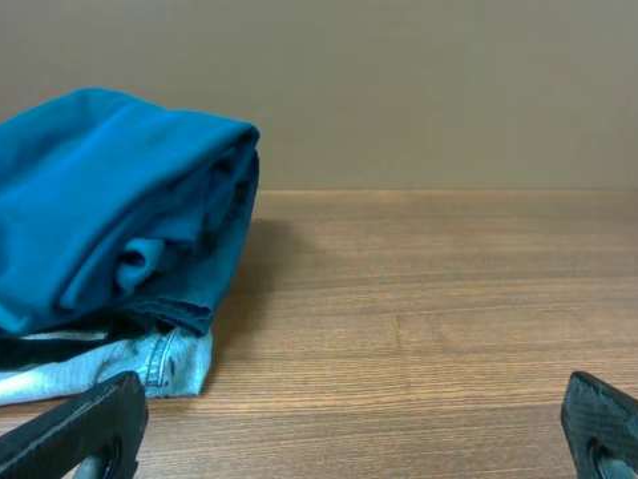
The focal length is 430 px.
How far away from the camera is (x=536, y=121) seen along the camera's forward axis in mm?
562

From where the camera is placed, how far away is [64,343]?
12.25 inches

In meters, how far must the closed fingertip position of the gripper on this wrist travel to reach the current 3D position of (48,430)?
0.056

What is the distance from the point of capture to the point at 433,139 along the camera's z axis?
58.1 centimetres

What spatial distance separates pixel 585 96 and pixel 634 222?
17.9cm

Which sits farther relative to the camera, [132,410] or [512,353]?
[512,353]

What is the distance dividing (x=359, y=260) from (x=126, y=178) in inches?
9.22

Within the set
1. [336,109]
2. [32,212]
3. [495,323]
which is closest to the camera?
[32,212]

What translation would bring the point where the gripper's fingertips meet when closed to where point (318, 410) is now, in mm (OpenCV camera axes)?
(-8, 83, 200)

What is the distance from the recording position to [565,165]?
596 mm

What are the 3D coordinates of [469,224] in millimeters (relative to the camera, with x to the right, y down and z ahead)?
(188, -19, 521)

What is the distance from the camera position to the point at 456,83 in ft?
1.767

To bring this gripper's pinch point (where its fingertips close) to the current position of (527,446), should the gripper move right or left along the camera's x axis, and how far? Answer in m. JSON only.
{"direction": "right", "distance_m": 0.125}

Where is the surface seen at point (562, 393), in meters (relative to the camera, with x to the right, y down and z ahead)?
(0.178, 0.112, 0.297)

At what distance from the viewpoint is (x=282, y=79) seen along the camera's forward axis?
54.4 centimetres

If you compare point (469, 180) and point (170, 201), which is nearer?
point (170, 201)

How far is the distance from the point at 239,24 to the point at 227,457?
45.5 centimetres

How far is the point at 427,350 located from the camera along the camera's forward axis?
339mm

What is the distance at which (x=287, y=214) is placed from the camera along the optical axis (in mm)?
550

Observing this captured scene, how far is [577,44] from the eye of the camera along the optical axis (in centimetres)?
50.7

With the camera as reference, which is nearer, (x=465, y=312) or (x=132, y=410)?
(x=132, y=410)

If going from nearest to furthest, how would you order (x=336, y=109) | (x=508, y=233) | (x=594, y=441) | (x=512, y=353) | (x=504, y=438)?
(x=594, y=441) → (x=504, y=438) → (x=512, y=353) → (x=508, y=233) → (x=336, y=109)

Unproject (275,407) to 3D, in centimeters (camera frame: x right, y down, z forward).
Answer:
(-2.9, 11.5, 29.9)

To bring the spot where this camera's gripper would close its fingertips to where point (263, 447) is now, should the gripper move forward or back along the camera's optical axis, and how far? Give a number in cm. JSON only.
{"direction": "forward", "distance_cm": 17.9}

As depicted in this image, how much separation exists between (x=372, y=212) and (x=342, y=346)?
0.803 feet

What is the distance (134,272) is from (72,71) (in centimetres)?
38.6
